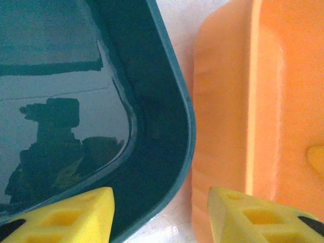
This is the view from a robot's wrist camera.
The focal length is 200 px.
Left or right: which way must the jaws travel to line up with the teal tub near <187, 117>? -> right
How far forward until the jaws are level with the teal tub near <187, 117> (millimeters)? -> 34
